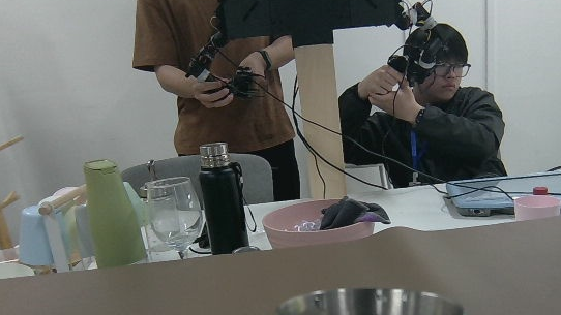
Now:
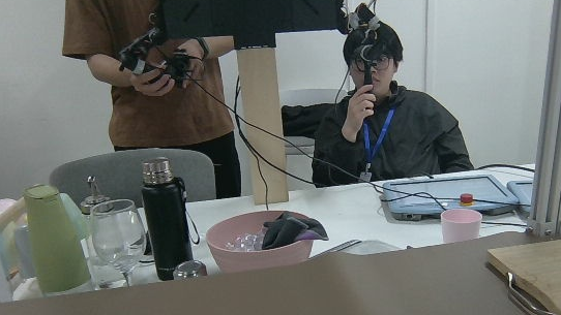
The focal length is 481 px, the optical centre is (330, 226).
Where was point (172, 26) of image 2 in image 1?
[232, 27]
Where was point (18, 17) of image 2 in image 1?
[93, 44]
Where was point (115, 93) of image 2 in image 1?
[180, 103]
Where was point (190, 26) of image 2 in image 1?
[249, 25]
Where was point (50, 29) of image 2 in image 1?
[121, 54]
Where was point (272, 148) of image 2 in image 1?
[330, 145]
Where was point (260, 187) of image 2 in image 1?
[318, 187]
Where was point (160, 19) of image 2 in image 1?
[221, 20]
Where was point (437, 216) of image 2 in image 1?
[508, 210]
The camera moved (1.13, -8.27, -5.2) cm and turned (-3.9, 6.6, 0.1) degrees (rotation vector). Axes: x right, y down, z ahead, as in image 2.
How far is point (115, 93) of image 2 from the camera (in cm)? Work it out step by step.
In image 1: (180, 103)
Lens distortion: small
Without the rotation = (180, 103) rotated by (3.9, -6.6, -0.1) degrees = (112, 61)
Disparity in y = 61 − 93 = -32 px
Pixels from centre = 61 − 226 = -165 px
Depth = (focal length × move down − pixels from centre × move ahead) / disparity = (481 × (-8.27) − (-165) × (-5.2)) / (-32) = (-3977.87 − 858) / (-32) = -4835.87 / (-32) = 151.1 cm
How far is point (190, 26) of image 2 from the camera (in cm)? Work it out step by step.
In image 1: (249, 25)
Lens distortion: small
Without the rotation = (249, 25) rotated by (3.9, -6.6, -0.1) degrees = (187, -21)
Disparity in y = -21 − 26 = -47 px
Pixels from centre = -21 − 226 = -247 px
Depth = (focal length × move down − pixels from centre × move ahead) / disparity = (481 × (-8.27) − (-247) × (-5.2)) / (-47) = (-3977.87 − 1284.4) / (-47) = -5262.27 / (-47) = 112.0 cm
